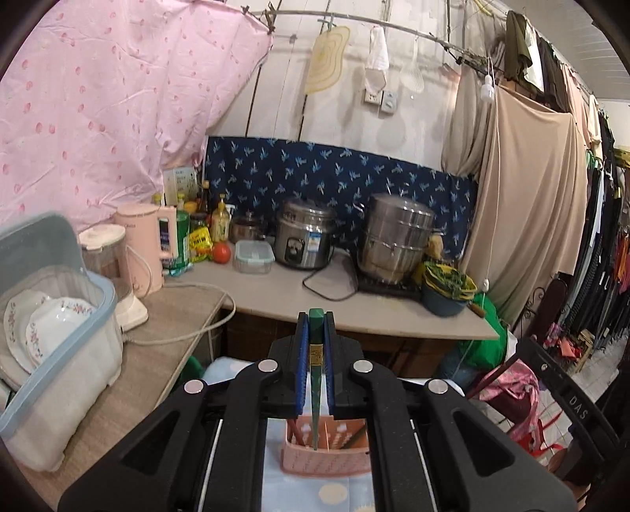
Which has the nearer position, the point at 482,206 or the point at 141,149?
the point at 141,149

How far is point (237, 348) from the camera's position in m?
0.91

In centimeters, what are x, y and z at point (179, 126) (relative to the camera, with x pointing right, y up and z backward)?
(-56.9, 53.7, -78.7)

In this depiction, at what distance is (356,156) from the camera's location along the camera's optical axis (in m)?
1.09

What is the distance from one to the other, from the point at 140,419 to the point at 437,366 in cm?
117.4

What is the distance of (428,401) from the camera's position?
0.05 meters

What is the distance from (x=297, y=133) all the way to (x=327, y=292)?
2.743ft

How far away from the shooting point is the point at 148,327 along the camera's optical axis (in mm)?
476

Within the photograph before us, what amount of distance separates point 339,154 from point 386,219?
1.454ft

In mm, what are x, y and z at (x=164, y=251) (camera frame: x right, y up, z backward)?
(-457, 13, -629)

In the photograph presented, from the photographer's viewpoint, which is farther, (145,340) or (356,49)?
(356,49)

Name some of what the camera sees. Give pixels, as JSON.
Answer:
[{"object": "green chopstick", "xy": [315, 394]}, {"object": "pink slotted utensil holder", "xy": [327, 449]}]

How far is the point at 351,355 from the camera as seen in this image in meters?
0.09

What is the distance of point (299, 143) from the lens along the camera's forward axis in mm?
1071

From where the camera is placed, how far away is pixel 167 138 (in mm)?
765

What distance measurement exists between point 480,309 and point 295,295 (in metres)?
0.83

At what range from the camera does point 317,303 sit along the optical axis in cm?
80.6

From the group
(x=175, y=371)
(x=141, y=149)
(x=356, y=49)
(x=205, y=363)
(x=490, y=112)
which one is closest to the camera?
(x=175, y=371)
